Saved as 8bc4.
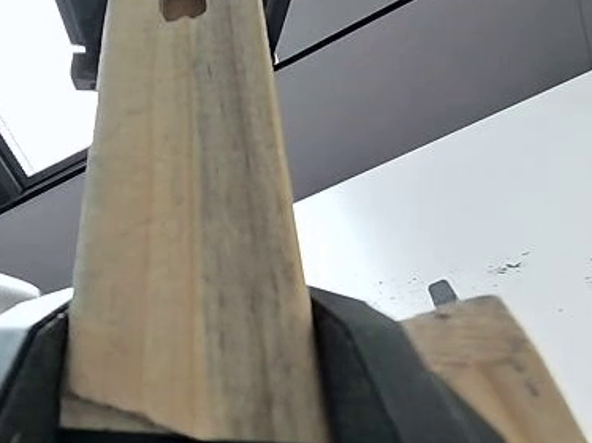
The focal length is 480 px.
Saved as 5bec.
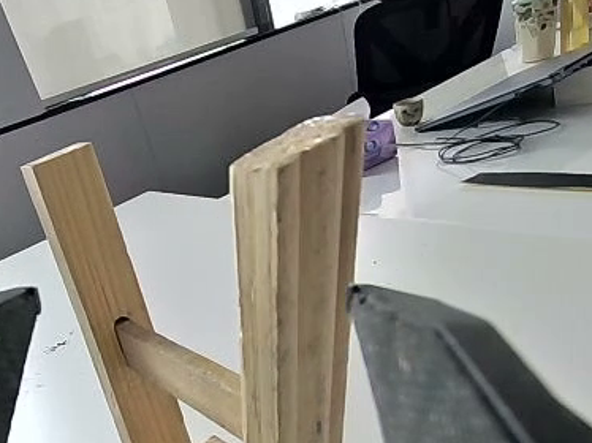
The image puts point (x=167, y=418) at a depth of 25.2 centimeters.
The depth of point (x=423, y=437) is 7.4 centimeters.
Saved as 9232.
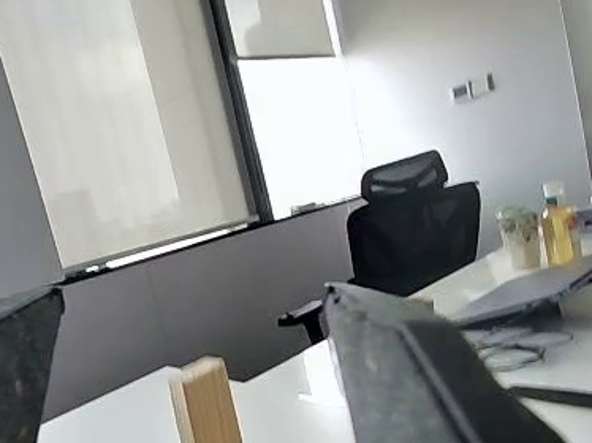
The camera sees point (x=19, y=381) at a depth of 7.3 centimeters.
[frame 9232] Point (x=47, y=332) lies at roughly 8.6 centimeters from the camera.
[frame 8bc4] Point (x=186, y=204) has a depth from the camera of 9.1 centimeters.
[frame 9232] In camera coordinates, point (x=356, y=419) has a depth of 8.8 centimeters.
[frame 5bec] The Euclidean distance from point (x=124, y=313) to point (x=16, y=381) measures 14.8 centimeters.
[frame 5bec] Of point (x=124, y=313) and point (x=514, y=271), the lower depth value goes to point (x=124, y=313).
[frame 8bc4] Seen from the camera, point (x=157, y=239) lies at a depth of 8.8 centimeters.
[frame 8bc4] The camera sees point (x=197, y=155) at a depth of 9.7 centimeters.
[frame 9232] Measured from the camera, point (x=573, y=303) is 89.0 centimeters away.
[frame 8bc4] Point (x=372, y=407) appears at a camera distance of 6.6 centimeters.
